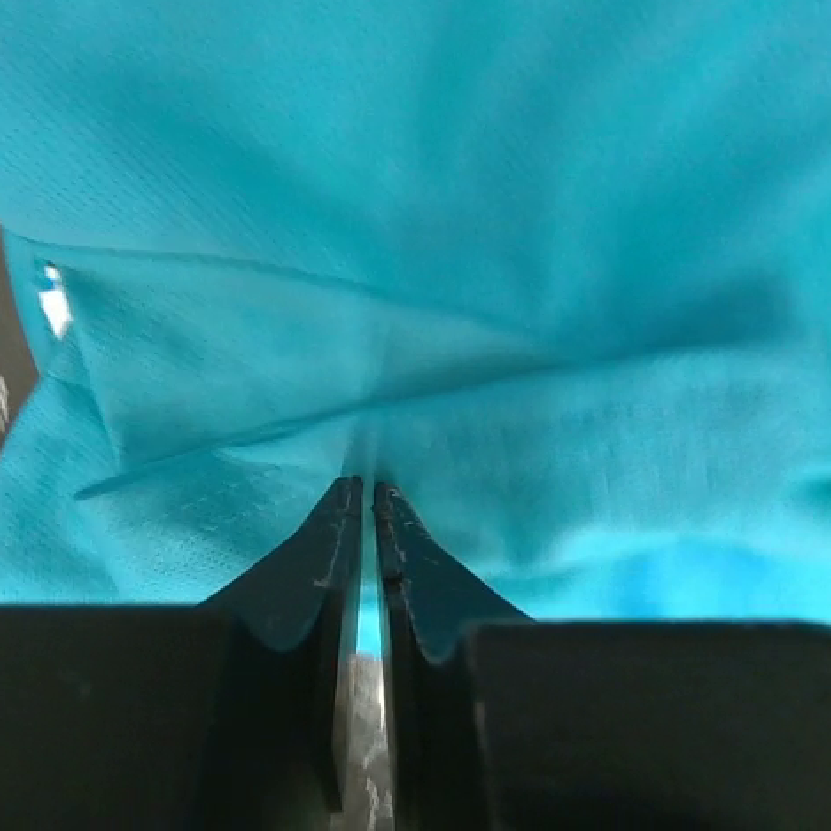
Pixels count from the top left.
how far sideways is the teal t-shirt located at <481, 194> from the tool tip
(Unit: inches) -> About 0.8 in right, I think.
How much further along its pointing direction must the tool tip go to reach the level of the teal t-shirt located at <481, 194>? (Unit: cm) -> Looks like 2.9 cm.
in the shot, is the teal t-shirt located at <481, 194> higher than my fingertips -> Yes.
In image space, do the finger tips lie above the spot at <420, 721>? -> Yes.
